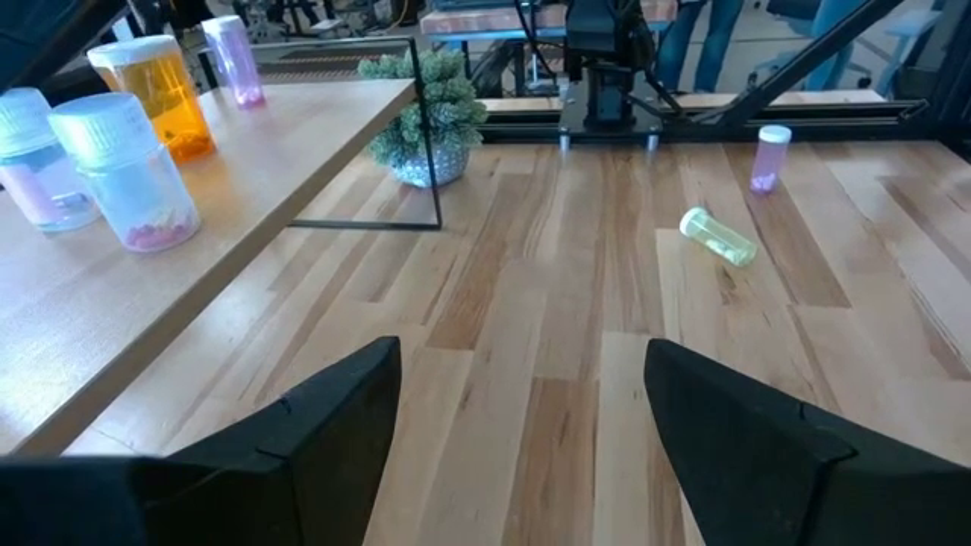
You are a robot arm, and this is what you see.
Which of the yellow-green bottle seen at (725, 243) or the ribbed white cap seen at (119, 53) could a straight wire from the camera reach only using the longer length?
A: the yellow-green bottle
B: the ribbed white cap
A
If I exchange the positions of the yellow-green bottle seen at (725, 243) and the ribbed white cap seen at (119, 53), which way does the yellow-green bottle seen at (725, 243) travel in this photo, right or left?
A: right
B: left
B
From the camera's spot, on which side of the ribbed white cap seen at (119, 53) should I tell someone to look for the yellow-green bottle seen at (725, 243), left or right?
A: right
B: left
A
